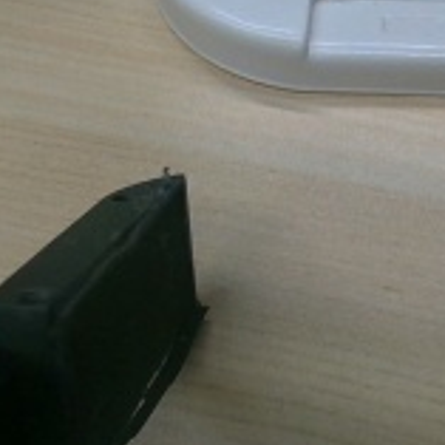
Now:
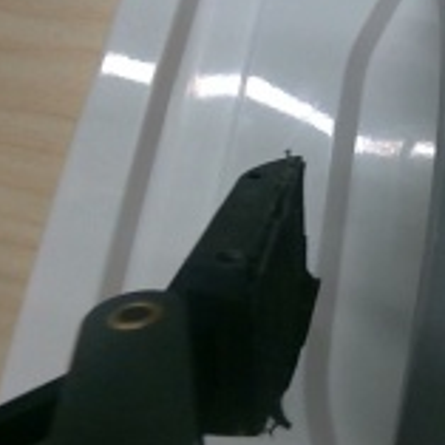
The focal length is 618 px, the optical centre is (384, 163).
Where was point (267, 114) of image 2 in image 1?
out of view
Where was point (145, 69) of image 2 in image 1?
out of view
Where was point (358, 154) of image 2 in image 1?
out of view
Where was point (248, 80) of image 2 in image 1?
out of view
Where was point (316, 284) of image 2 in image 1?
on the gripper
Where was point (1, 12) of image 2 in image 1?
out of view
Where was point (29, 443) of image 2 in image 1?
on the gripper
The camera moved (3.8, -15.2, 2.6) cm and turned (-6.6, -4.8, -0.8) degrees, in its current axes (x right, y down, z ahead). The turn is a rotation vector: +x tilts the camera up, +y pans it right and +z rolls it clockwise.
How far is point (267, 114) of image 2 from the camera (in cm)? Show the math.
Match in image 1: out of view, so can't triangulate
Estimated depth ≈ 14.0 cm
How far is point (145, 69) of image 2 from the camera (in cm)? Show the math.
Match in image 1: out of view, so can't triangulate
Estimated depth ≈ 14.5 cm
